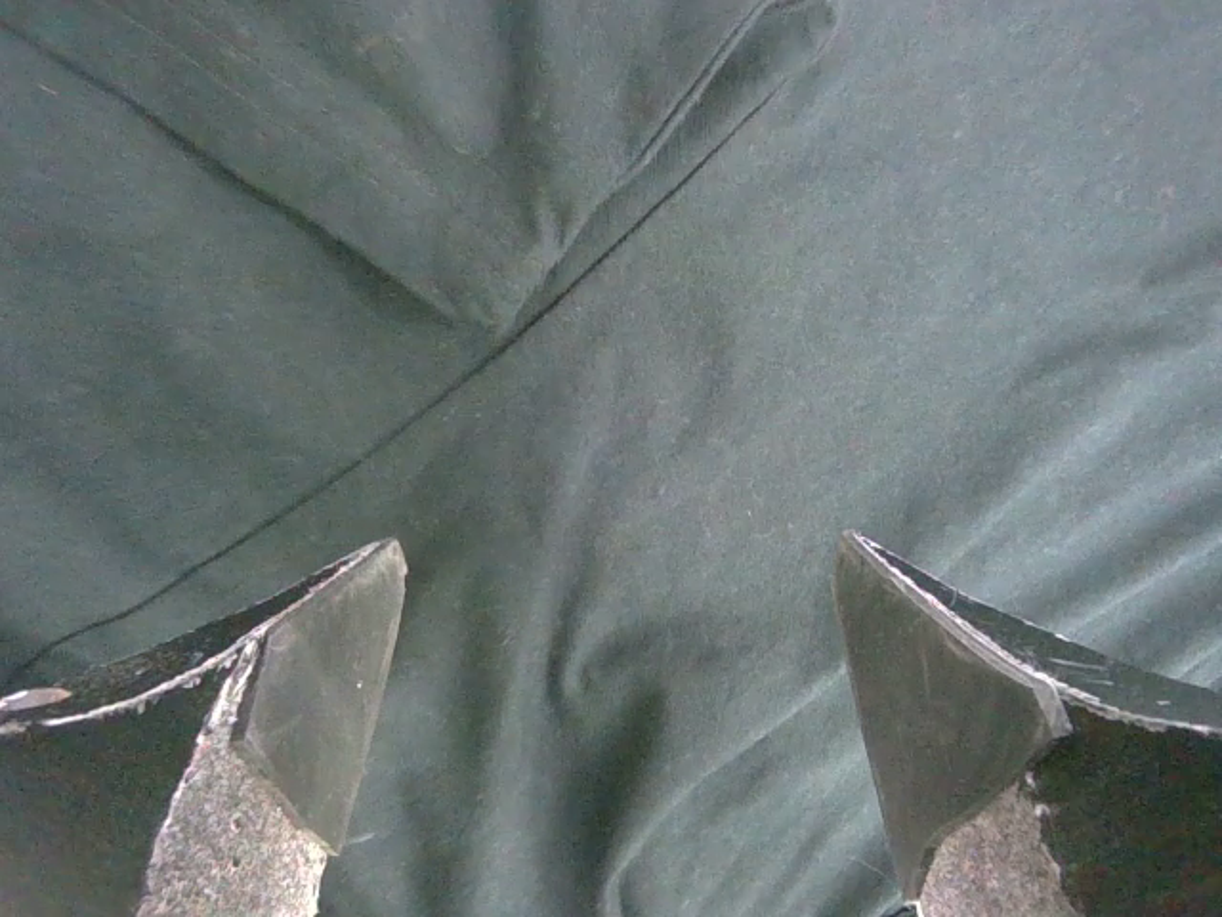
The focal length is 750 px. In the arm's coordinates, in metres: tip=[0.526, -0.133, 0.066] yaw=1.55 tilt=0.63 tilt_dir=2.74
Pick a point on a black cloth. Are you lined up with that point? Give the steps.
Black cloth: pixel (608, 304)
Going straight down, the gripper lands at: (570, 487)
Gap right in the image ≈ 0.009 m
Gap up in the image ≈ 0.044 m
Image right, in the arm's axes = (cos(yaw), sin(yaw)) = (cos(1.55), sin(1.55)) = (0.021, 1.000)
Image up, in the arm's axes = (-sin(yaw), cos(yaw)) = (-1.000, 0.021)
Move = gap right × image right + gap up × image up = 0.009 × (0.021, 1.000) + 0.044 × (-1.000, 0.021) = (-0.044, 0.010) m
Target = tip + move = (0.526, -0.133) + (-0.044, 0.010) = (0.482, -0.123) m
Distance to move = √((-0.044)² + 0.010²) = 0.045 m
Lined up (within 0.02 m)? 0.045 ≥ 0.02, so no
